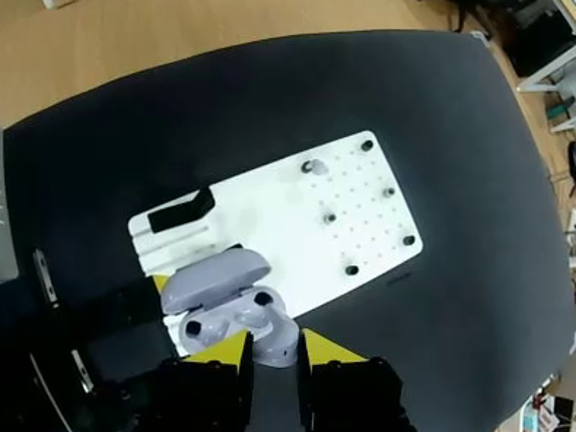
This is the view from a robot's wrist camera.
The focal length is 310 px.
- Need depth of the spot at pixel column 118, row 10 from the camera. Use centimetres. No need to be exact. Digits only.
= 113
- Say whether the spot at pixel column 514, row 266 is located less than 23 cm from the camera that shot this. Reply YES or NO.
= NO
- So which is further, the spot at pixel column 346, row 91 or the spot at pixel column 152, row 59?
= spot at pixel column 152, row 59
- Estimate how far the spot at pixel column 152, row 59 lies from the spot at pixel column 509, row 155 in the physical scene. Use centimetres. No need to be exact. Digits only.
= 132
